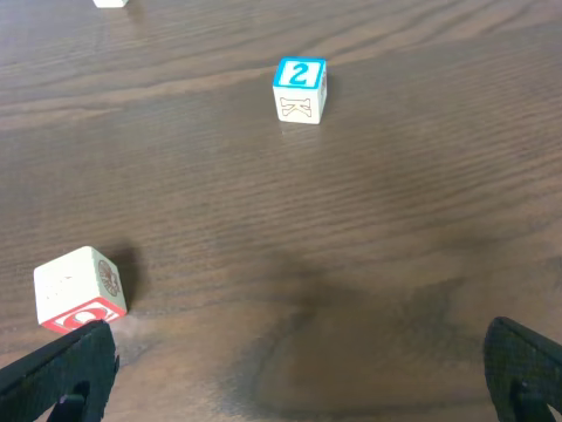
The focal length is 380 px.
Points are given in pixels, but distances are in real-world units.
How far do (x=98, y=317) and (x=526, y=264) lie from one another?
21.8cm

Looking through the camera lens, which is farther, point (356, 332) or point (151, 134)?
point (151, 134)

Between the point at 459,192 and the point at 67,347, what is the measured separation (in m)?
0.203

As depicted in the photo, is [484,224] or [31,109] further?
[31,109]

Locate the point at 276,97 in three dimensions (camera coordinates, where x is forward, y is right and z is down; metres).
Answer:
(0.243, -0.002, -0.072)

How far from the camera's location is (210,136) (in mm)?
263

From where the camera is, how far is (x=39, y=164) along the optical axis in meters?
0.272

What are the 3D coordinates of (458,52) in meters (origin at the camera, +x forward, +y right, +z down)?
(0.274, 0.132, -0.118)

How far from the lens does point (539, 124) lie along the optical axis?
0.231m

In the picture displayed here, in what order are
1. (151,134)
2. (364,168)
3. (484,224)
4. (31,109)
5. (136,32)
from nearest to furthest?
(484,224), (364,168), (151,134), (31,109), (136,32)

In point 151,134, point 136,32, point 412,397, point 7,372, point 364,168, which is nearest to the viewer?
point 7,372

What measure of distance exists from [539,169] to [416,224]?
83 millimetres

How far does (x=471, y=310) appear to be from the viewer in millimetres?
181

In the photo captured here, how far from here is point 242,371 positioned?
0.596 feet

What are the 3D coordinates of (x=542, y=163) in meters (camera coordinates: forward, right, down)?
(0.217, 0.155, -0.028)

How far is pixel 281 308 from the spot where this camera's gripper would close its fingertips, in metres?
0.101

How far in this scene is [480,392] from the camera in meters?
0.163

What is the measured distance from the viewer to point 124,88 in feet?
0.993

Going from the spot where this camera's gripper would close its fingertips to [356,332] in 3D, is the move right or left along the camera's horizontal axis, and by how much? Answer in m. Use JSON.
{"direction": "right", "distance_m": 0.034}

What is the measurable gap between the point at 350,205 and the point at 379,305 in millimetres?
60

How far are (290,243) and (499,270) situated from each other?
109mm

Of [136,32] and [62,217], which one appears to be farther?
[136,32]

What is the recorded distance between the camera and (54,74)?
0.325 m

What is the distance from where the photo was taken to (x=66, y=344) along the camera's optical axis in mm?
82

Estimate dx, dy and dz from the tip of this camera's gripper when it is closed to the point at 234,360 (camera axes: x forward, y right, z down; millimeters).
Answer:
(90, -25, 38)

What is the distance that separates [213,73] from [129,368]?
21.6 cm

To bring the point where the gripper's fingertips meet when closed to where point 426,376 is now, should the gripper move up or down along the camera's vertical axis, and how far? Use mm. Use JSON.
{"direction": "down", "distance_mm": 41}
